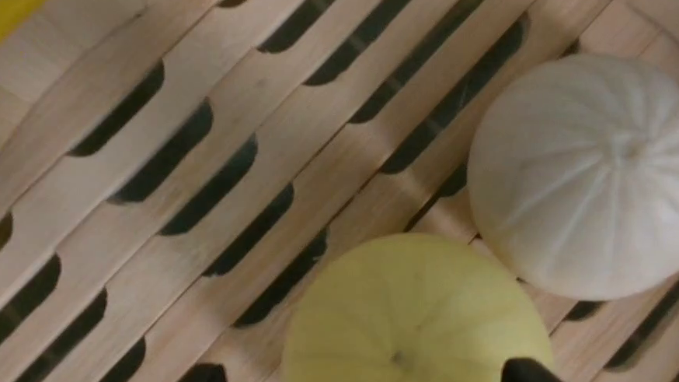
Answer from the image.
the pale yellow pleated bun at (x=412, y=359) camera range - 131 mm
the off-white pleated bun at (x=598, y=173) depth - 138 mm
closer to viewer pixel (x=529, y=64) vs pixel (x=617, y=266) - pixel (x=617, y=266)
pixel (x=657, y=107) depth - 142 mm
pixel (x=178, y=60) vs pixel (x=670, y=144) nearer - pixel (x=670, y=144)
